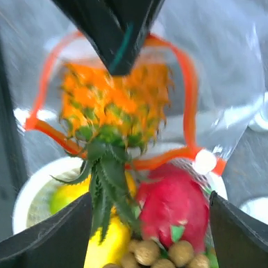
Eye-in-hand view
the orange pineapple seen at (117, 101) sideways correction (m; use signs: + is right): -0.026
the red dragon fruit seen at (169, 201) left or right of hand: right
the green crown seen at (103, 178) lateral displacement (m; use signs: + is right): -0.042
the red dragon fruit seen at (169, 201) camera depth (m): 0.307
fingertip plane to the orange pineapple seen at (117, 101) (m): 0.092
